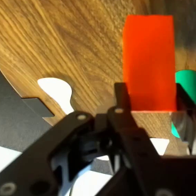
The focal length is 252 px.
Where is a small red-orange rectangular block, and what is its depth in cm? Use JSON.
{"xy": [150, 59], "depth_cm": 15.5}
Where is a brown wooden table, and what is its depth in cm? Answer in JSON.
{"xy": [71, 17], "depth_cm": 21.9}
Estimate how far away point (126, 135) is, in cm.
9.8
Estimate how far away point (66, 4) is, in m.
0.209
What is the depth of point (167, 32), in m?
0.158
